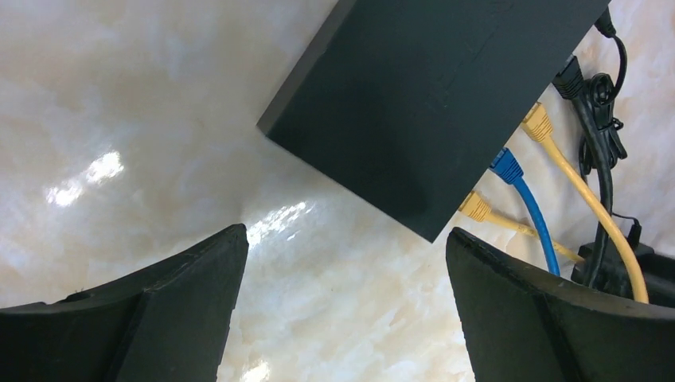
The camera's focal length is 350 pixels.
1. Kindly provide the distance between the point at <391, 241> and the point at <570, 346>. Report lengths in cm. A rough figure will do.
Approx. 13 centimetres
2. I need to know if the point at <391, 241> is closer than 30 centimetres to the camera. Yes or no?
Yes
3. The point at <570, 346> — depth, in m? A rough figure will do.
Approx. 0.06 metres
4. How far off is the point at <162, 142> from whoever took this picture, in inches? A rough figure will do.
Approx. 5 inches
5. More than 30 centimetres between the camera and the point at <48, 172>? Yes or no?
No
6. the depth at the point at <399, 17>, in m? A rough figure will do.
Approx. 0.12 metres
